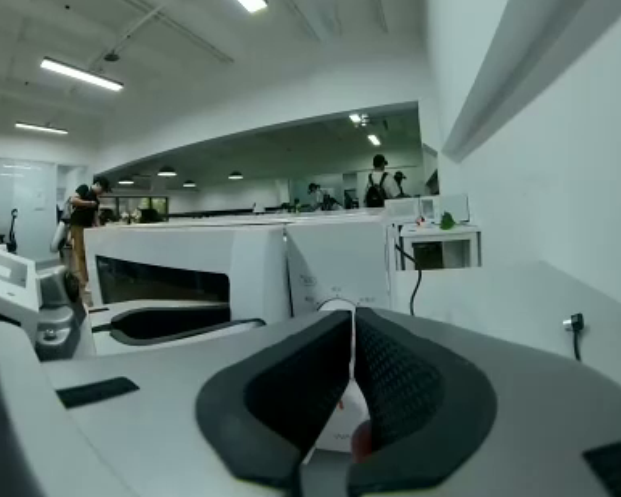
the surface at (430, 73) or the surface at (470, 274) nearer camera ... The surface at (470, 274)
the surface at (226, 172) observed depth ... 4.55m
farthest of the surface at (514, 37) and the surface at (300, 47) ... The surface at (300, 47)
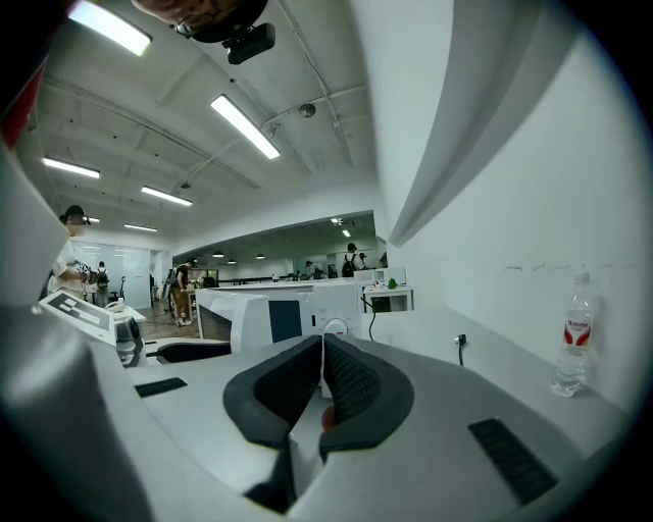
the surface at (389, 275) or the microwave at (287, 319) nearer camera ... The microwave at (287, 319)
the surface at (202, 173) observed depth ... 2.68m
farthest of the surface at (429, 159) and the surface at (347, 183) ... The surface at (347, 183)
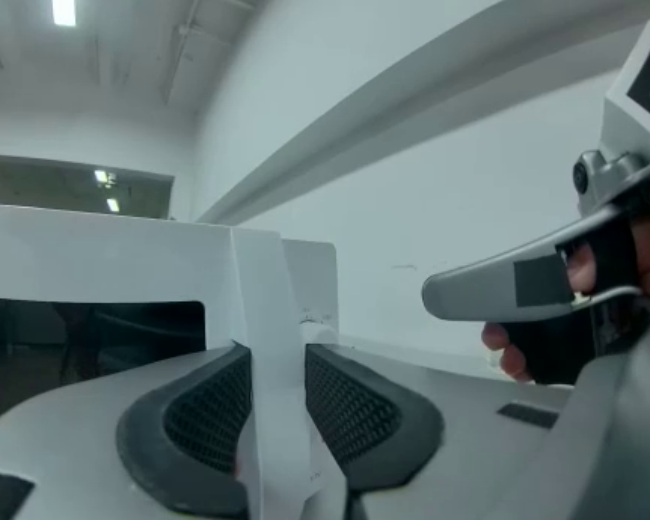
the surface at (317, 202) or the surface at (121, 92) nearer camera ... The surface at (317, 202)
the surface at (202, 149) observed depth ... 1.73m
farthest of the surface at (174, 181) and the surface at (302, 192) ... The surface at (174, 181)
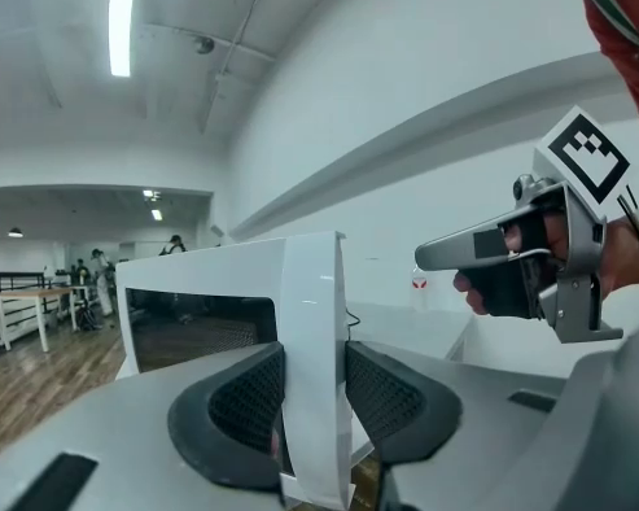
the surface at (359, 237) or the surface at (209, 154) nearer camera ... The surface at (359, 237)
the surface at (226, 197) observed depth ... 2.59m
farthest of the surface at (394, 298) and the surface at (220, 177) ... The surface at (220, 177)
